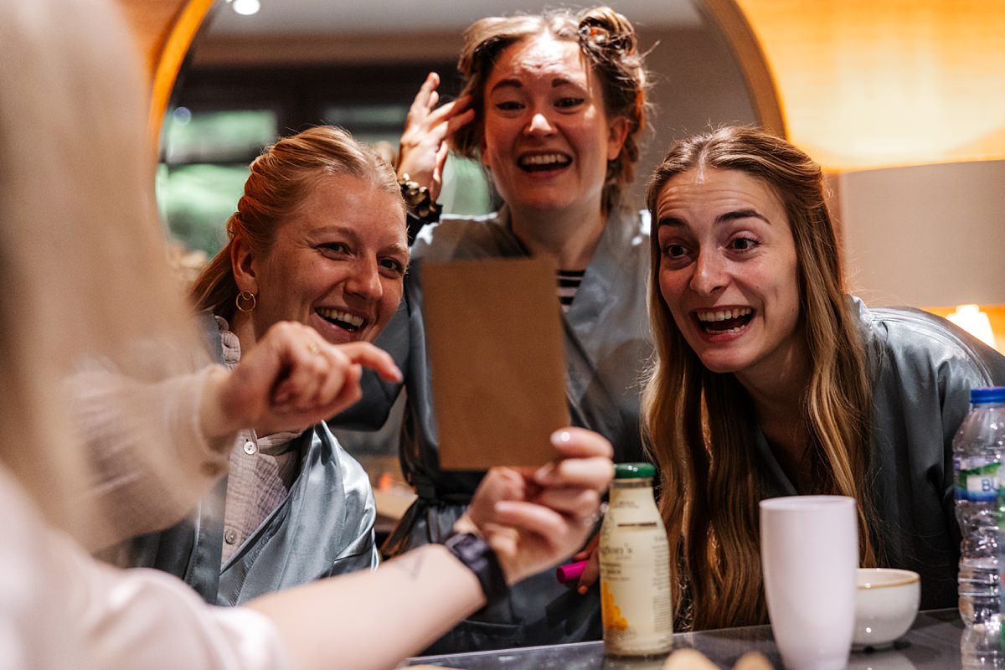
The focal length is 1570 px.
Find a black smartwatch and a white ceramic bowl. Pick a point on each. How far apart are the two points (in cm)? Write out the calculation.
Black smartwatch: at (479, 564), depth ≈ 110.7 cm
White ceramic bowl: at (884, 605), depth ≈ 128.6 cm
Gap in the image plane ≈ 33.4 cm
Depth gap = 128.6 - 110.7 = 17.9 cm
Total distance = √(gap in the image plane² + depth gap²) = √(33.4² + 17.9²) = 37.9 cm
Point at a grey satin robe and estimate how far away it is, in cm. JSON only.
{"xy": [589, 401], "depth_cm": 205.8}
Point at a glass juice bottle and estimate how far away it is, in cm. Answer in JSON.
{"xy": [635, 568], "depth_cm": 127.0}
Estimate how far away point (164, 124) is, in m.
2.368
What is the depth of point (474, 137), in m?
2.203
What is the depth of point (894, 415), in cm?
157.6
